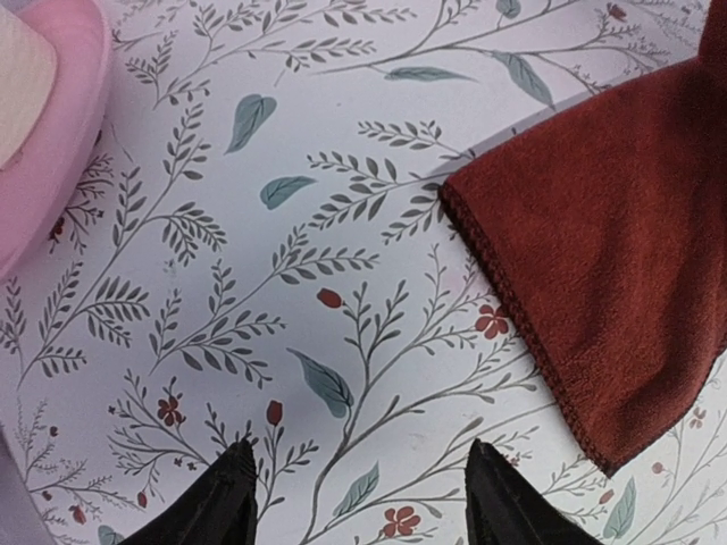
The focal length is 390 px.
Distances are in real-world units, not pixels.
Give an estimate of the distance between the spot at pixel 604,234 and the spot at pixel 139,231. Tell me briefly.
Roughly 200 millimetres in a straight line.
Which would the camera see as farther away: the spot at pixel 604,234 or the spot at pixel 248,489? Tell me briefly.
The spot at pixel 604,234 is the farther one.
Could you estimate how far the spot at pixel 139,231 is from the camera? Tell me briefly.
About 155 millimetres from the camera.
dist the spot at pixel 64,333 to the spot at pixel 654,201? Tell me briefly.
284 millimetres or so.
